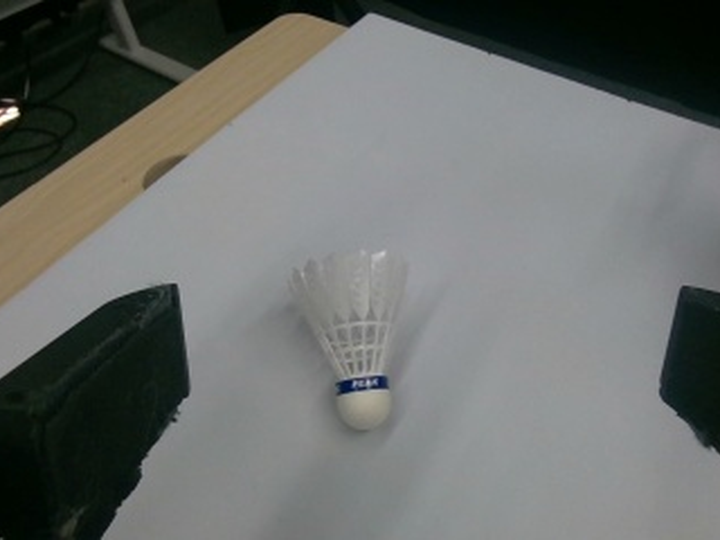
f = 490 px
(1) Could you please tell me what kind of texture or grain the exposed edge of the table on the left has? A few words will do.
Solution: Light wood grain
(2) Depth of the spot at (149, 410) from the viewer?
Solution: Roughly 75 millimetres.
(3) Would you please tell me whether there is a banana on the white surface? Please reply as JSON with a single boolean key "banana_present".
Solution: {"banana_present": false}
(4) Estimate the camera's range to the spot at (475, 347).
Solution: Roughly 270 millimetres.
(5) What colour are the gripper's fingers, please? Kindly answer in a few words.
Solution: Very dark green or black
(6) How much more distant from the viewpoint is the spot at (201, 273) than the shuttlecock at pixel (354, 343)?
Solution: Roughly 72 millimetres.
